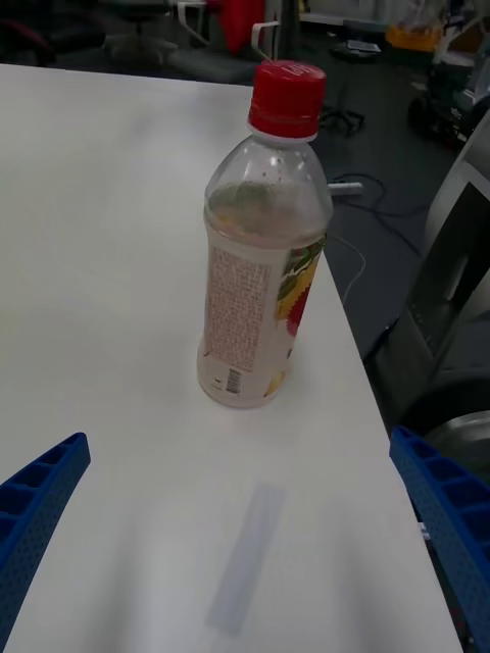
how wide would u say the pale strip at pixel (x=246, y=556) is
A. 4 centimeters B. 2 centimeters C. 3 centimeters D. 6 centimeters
B
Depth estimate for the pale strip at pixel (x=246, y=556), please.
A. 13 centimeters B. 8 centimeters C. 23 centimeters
C
